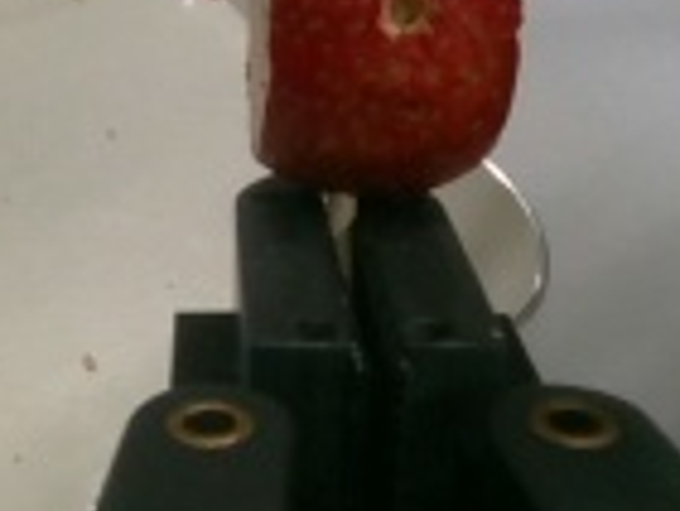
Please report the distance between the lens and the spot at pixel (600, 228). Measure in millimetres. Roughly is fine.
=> Around 275 mm
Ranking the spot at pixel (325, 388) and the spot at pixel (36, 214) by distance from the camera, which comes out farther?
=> The spot at pixel (36, 214)
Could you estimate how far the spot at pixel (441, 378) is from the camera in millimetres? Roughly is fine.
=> Around 79 mm
